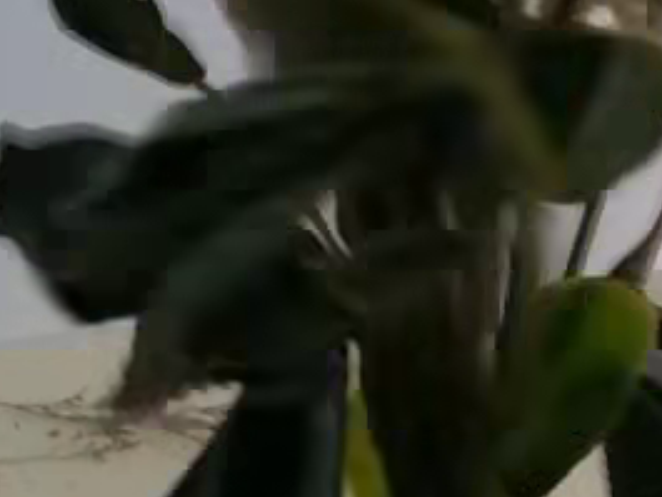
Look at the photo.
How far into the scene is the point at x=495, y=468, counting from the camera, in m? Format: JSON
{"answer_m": 0.091}
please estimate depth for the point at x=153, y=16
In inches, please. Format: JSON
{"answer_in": 4.1}
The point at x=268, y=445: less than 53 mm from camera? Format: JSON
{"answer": false}
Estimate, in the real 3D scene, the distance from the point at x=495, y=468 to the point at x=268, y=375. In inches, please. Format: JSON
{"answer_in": 0.9}
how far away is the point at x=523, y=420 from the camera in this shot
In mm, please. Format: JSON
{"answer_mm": 89}
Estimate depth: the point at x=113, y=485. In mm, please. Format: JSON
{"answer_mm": 467}
